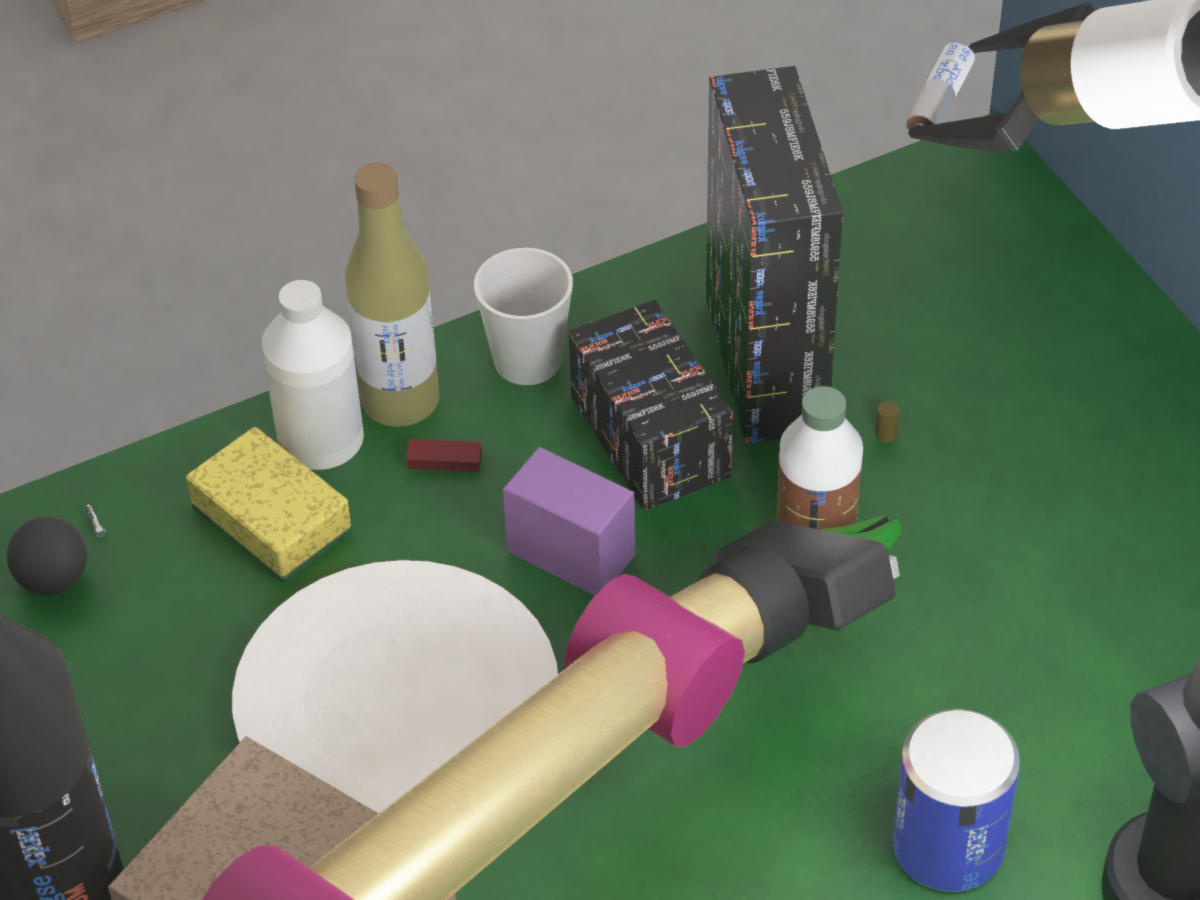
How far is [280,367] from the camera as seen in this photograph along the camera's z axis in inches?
77.88

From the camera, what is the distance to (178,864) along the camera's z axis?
5.683ft

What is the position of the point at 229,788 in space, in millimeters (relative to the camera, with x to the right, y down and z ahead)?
(-238, 217, 1769)

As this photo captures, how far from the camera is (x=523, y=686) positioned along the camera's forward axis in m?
1.910

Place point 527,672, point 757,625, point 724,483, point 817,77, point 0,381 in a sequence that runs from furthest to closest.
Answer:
point 817,77
point 0,381
point 724,483
point 527,672
point 757,625

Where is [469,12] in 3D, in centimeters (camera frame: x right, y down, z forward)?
(-15.9, -53.5, 337.0)

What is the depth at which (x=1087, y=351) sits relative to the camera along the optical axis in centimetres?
211.9

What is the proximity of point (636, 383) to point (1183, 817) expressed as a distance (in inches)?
20.93

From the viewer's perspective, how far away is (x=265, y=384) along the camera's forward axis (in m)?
2.977

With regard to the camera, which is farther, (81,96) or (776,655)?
(81,96)

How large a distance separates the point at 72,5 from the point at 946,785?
193.0 centimetres

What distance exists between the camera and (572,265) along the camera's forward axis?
3.085m

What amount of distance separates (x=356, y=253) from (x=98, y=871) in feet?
1.584

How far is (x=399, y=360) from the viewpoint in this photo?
2.028 m

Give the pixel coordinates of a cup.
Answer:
(525,312)

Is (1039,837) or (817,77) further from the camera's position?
(817,77)

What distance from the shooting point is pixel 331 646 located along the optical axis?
76.53 inches

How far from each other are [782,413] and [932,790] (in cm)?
40.1

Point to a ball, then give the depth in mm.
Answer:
(47,555), 1944 mm
